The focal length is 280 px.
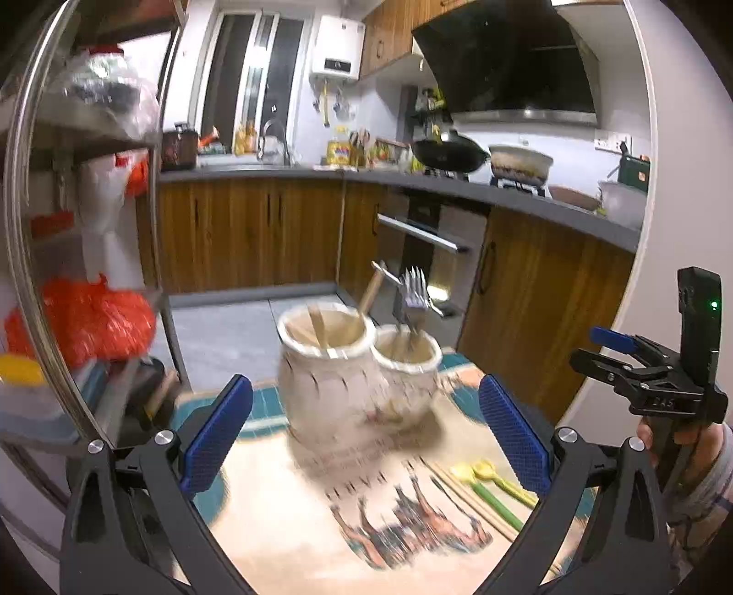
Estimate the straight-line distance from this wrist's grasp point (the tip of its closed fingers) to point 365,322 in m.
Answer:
0.122

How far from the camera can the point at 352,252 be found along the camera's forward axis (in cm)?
151.2

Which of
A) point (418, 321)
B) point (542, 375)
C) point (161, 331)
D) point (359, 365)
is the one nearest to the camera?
point (359, 365)

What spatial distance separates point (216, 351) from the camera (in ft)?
3.784

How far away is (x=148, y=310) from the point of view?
0.482 m

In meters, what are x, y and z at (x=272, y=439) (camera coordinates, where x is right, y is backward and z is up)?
(-0.096, -0.262, -0.146)

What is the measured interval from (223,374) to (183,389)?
255 millimetres

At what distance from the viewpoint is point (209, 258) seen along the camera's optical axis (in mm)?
1369

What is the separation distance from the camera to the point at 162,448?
2.16 inches

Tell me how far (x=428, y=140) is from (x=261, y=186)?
868mm

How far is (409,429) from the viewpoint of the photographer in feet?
0.989

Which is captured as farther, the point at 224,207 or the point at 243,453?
the point at 224,207

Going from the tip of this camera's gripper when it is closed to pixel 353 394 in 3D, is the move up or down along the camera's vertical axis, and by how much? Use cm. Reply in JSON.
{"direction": "down", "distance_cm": 4.3}

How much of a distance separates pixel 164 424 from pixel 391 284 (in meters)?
0.974

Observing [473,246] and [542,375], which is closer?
[542,375]

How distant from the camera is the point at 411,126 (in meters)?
1.672

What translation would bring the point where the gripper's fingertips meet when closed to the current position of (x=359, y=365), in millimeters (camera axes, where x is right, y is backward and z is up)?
(-2, -96, -18)

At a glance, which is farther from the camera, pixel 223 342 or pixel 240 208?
pixel 240 208

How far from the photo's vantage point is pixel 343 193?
1.533 meters

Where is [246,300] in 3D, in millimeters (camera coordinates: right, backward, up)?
(-683, -1567, 6)

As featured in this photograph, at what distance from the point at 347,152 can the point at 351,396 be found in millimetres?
1816

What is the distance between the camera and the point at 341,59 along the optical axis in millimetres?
1425

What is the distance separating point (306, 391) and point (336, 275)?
1.557 m

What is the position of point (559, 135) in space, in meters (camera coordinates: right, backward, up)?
(0.833, -0.817, 0.700)

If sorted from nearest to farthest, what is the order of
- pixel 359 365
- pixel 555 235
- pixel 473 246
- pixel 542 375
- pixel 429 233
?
pixel 359 365
pixel 555 235
pixel 542 375
pixel 473 246
pixel 429 233

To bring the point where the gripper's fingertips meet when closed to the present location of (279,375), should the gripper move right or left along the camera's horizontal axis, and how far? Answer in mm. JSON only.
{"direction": "left", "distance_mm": 73}

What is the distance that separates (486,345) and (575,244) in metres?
0.372
